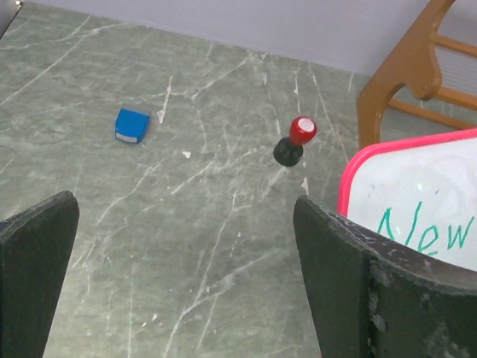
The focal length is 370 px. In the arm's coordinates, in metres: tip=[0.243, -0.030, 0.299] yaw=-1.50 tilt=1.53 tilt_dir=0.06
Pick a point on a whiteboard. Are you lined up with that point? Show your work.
Whiteboard: pixel (456, 191)
Where the gripper would land if lowered vertically: (134, 337)
Gap right in the picture ≈ 0.219 m
Gap up in the picture ≈ 0.071 m
Picture right, in the arm's axes = (cos(yaw), sin(yaw)) = (cos(-1.50), sin(-1.50)) = (0.071, -0.997)
Picture up, in the arm's axes = (-sin(yaw), cos(yaw)) = (0.997, 0.071)
Move = gap right * picture right + gap up * picture up = 0.219 * (0.071, -0.997) + 0.071 * (0.997, 0.071) = (0.086, -0.213) m
Target = tip + move = (0.243, -0.030) + (0.086, -0.213) = (0.329, -0.243) m
Distance to move = sqrt(0.086^2 + (-0.213)^2) = 0.230 m
Lined up (within 0.02 m)? 0.230 >= 0.02, so no
